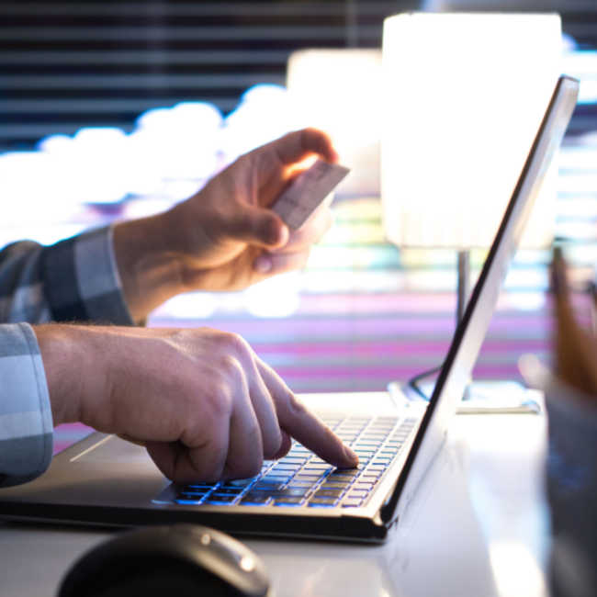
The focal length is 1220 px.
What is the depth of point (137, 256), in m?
1.325
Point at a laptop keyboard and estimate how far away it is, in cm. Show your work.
Location: (312, 471)
Edges: (160, 501), (410, 434)
Span in pixels = √((410 − 160)² + (501 − 434)²) = 259 px
Physical span ≈ 17.6 cm
Depth = focal length × physical span ÷ span in pixels = 1220 × 17.6 ÷ 259 = 82.9 cm
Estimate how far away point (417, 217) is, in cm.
118.8
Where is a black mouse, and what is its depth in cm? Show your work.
Location: (168, 567)
Edges: (67, 572), (262, 563)
Span in pixels = √((262 − 67)² + (572 − 563)²) = 195 px
Physical span ≈ 10.1 cm
Depth = focal length × physical span ÷ span in pixels = 1220 × 10.1 ÷ 195 = 63.2 cm
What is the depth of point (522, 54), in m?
1.168
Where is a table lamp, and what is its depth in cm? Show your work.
Location: (464, 126)
Edges: (458, 319), (480, 13)
Span in pixels = √((480 − 458)² + (319 − 13)²) = 307 px
Physical span ≈ 29.5 cm
Depth = focal length × physical span ÷ span in pixels = 1220 × 29.5 ÷ 307 = 117.2 cm
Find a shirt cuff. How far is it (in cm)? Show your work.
Location: (84, 279)
Edges: (69, 239), (101, 322)
Span in pixels = √((101 − 69)² + (322 − 239)²) = 89 px
Physical span ≈ 9.5 cm
Depth = focal length × physical span ÷ span in pixels = 1220 × 9.5 ÷ 89 = 130.2 cm
